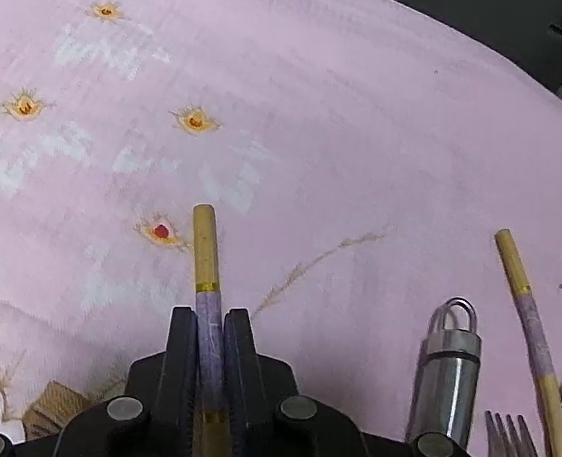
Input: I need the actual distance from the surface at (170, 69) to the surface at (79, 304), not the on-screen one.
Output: 4.1in.
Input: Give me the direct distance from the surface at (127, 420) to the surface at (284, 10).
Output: 8.0in.
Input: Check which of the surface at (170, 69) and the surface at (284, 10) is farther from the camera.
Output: The surface at (284, 10).
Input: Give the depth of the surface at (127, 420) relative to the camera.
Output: 2.9in.
